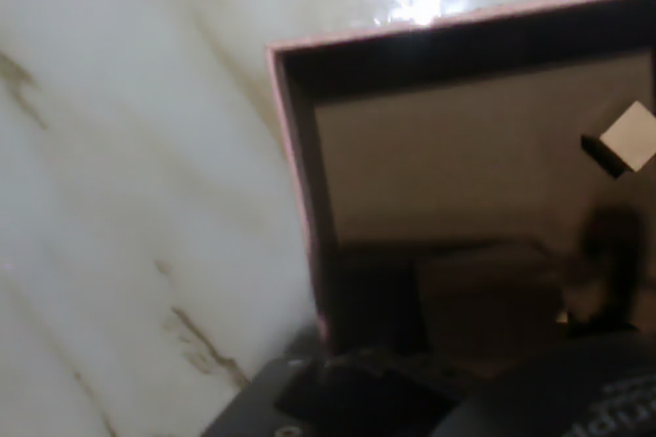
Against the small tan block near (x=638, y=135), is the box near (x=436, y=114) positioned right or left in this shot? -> Left.
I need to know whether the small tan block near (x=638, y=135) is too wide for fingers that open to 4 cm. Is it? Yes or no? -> No.
